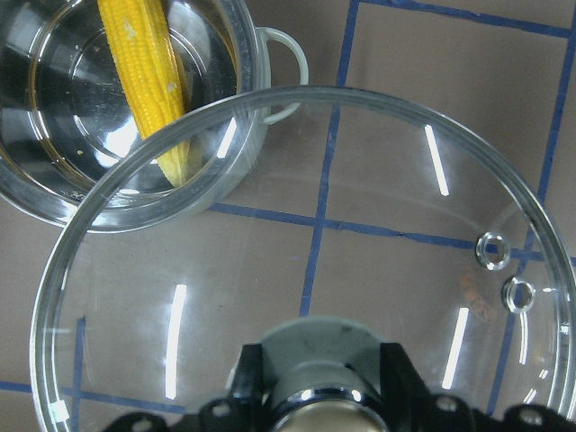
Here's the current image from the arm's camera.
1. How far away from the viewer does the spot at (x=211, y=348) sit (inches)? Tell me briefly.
Looking through the camera, the spot at (x=211, y=348) is about 17.5 in away.
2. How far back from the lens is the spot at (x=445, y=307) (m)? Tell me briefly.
Relative to the camera, the spot at (x=445, y=307) sits at a depth of 0.459 m.
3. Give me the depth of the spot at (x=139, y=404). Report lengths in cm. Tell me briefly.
The estimated depth of the spot at (x=139, y=404) from the camera is 44.2 cm.
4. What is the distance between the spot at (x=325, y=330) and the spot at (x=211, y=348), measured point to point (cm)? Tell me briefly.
distance from the spot at (x=325, y=330) to the spot at (x=211, y=348) is roughly 32.6 cm
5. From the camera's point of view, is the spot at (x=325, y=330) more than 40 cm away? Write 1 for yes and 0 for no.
0
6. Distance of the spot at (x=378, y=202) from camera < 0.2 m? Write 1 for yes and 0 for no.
0
